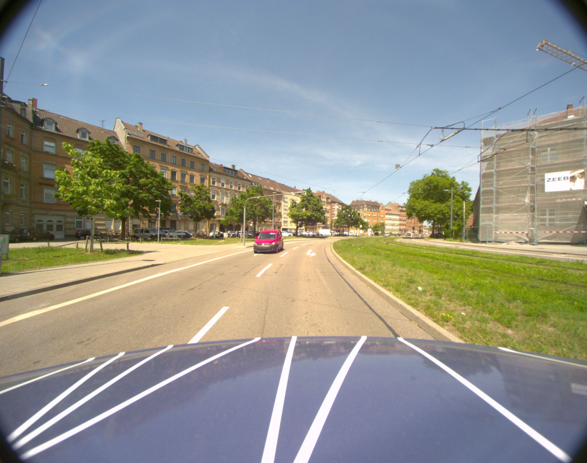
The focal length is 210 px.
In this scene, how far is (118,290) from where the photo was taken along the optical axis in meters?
6.21

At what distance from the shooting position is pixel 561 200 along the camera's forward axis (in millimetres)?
21454

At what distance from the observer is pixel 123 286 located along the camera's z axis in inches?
264

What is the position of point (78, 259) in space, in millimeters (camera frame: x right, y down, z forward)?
(-11566, 1369, 11031)

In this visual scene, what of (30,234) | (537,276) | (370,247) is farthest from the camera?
(30,234)

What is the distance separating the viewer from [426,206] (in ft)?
156

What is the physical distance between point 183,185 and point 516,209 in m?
54.6

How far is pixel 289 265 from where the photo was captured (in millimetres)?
10322

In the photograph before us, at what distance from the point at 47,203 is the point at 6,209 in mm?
6330

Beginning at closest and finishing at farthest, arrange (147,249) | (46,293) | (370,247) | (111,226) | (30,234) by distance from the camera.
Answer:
(46,293) → (147,249) → (370,247) → (30,234) → (111,226)

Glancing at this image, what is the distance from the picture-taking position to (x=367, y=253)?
570 inches

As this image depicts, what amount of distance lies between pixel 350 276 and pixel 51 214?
4462cm

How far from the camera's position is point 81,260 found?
1103 cm

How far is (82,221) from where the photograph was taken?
33353 mm

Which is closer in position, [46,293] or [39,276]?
[46,293]

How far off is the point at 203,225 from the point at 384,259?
46.3 metres

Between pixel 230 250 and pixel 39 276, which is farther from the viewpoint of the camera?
pixel 230 250

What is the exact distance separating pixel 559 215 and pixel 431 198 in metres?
30.3

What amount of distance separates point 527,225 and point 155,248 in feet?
123

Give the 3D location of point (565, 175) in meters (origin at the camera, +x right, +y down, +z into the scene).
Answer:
(26.74, -5.79, 20.32)

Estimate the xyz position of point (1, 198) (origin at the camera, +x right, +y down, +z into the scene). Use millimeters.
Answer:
(-33042, -4008, 23203)

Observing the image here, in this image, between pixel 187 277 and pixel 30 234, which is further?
pixel 30 234

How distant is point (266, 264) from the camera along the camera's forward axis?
10.8 meters
